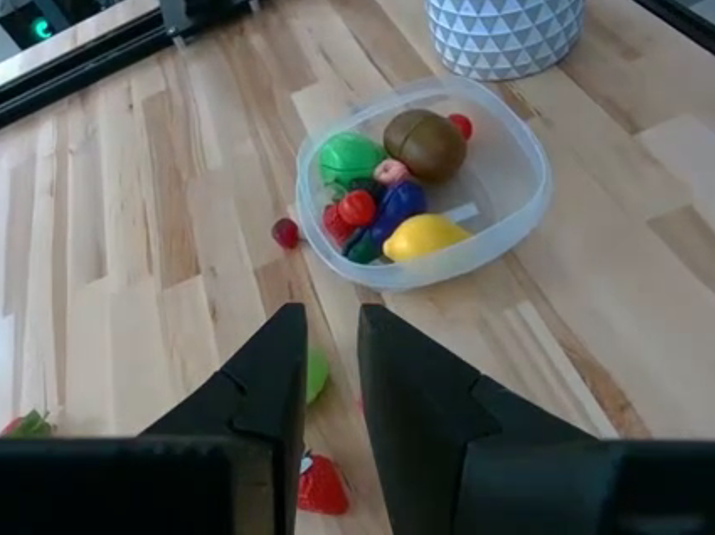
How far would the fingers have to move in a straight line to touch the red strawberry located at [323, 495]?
23.8 cm
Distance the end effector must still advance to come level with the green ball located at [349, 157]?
31.7 cm
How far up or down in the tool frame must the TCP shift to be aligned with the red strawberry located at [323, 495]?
18.9 cm down
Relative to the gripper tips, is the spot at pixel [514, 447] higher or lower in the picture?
lower
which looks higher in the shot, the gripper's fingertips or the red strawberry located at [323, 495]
the gripper's fingertips
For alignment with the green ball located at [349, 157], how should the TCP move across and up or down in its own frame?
3.2 cm to the right, 2.9 cm down
